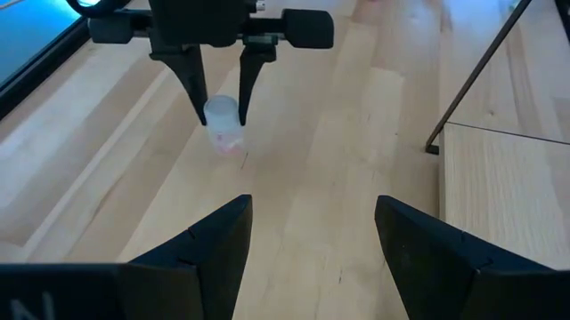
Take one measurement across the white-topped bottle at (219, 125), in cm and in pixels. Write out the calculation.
Actual size: about 3.1 cm
Edges: (206, 128), (239, 121)
Size in pixels = sqrt((239 - 206)^2 + (128 - 121)^2) = 34 px
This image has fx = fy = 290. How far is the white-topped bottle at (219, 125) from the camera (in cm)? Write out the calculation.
Depth = focal length * actual size / size in pixels = 290 * 3.1 / 34 = 26.4 cm
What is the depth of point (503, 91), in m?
0.384
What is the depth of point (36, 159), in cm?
32.9
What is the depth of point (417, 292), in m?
0.079
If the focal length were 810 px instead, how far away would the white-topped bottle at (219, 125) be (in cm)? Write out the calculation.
Depth = focal length * actual size / size in pixels = 810 * 3.1 / 34 = 73.9 cm
